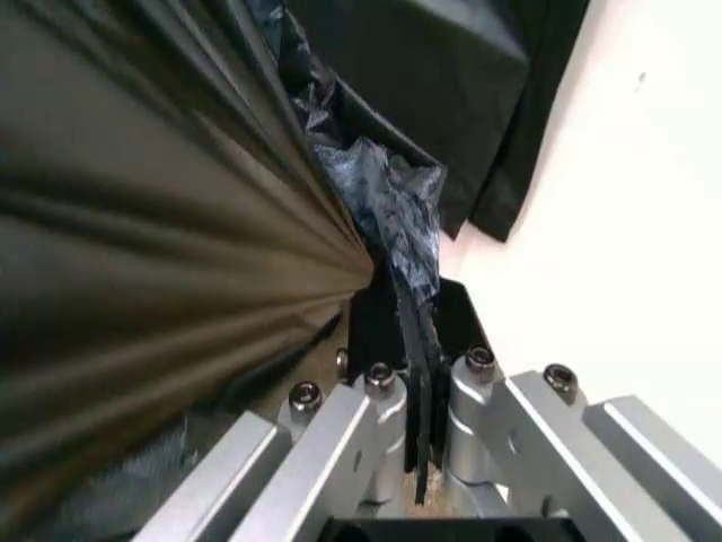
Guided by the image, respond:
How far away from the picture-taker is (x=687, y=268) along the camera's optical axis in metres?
0.230

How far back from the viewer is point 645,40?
20.4cm

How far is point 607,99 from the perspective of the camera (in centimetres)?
22.8

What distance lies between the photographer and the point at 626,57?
0.213 m

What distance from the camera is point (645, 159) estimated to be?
0.225 meters

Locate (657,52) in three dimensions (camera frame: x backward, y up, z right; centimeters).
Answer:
(-20.3, 9.5, 17.1)

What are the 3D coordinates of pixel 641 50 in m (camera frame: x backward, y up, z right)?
(-0.207, 0.098, 0.165)

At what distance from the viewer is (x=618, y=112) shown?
0.226m

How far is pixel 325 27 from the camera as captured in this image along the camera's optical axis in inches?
11.64

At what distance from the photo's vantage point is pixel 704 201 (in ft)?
0.697
